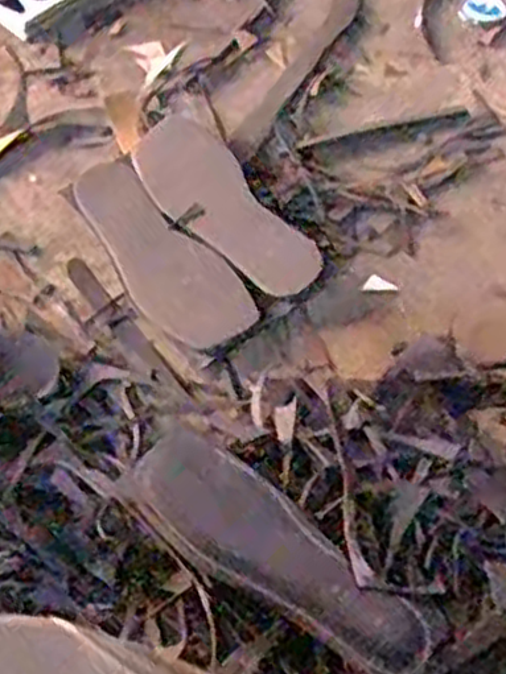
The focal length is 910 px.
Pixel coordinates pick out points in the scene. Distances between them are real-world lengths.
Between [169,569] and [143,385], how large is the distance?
180 millimetres

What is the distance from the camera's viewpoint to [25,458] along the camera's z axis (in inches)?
26.79

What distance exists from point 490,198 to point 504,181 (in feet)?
0.087

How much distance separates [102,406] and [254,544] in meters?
0.180

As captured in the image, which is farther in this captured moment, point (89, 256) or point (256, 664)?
point (89, 256)

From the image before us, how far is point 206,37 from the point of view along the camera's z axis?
0.976 meters

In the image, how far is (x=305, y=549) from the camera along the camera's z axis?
0.657 metres

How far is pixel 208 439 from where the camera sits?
710 mm

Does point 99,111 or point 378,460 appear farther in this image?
point 99,111

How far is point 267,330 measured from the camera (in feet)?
2.582

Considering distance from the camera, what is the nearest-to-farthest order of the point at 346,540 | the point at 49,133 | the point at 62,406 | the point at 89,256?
the point at 346,540 < the point at 62,406 < the point at 89,256 < the point at 49,133

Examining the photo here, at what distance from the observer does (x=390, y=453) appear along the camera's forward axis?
72.0 cm

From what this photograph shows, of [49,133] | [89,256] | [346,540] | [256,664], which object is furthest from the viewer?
[49,133]

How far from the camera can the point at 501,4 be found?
3.258ft

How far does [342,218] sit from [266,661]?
41.5 cm

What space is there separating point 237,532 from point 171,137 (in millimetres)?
408

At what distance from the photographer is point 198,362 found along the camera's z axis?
773 mm

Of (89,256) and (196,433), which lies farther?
(89,256)

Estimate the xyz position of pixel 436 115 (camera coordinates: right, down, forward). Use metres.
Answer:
(0.184, -0.223, 0.915)

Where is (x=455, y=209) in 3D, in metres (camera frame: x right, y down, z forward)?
(0.190, -0.121, 0.860)

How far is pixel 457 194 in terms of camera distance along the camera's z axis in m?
0.868

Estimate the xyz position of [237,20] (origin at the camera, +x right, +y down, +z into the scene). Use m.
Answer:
(-0.018, -0.349, 0.991)

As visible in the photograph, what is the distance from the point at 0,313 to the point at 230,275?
20.6 cm
